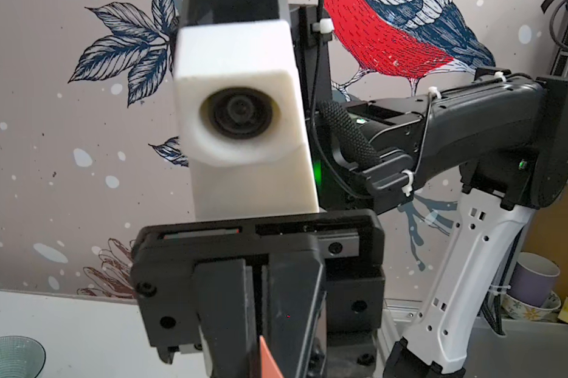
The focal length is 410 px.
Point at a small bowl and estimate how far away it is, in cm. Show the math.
Location: (520, 310)
Endpoints: (504, 308), (560, 305)
Apparent size = √((560 − 504)² + (308 − 305)²) = 56 px
Actual size ≈ 11.7 cm
Depth = focal length × actual size / apparent size = 410 × 11.7 / 56 = 85.7 cm
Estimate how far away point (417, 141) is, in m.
0.292
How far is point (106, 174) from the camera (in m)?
0.739
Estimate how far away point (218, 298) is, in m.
0.140
